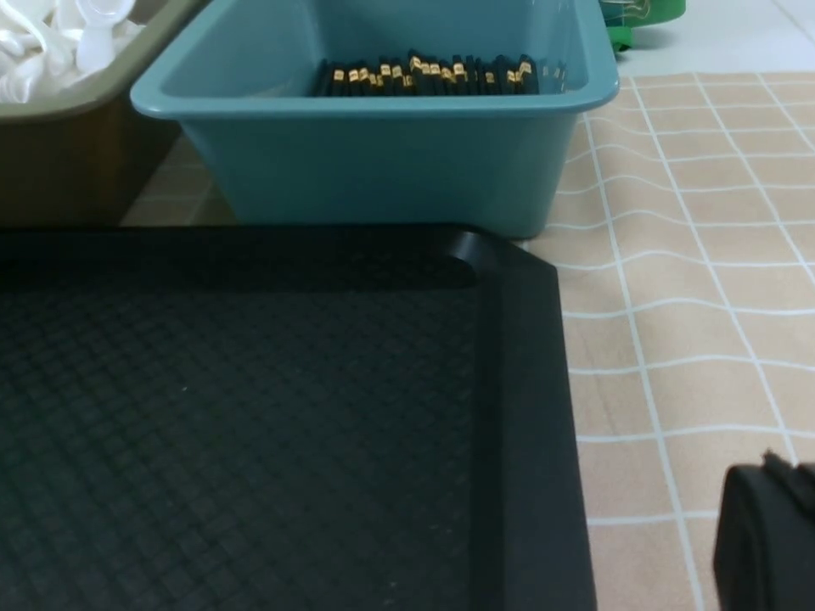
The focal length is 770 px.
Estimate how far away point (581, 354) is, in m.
0.35
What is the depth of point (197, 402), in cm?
32.8
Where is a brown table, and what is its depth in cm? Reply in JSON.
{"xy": [786, 298], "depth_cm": 38.0}
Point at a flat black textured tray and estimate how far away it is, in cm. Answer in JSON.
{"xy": [193, 407], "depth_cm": 32.5}
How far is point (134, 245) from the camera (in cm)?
40.8
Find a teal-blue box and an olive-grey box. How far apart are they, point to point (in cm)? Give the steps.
Teal-blue box: pixel (379, 161), depth ~ 37.9 cm
Olive-grey box: pixel (40, 161), depth ~ 38.3 cm
Difference in the image plane ~ 16.8 cm
Depth difference = 38.3 - 37.9 = 0.4 cm
Straight-line distance = sqrt(difference in the image plane**2 + depth difference**2) = sqrt(16.8**2 + 0.4**2) = 16.8 cm
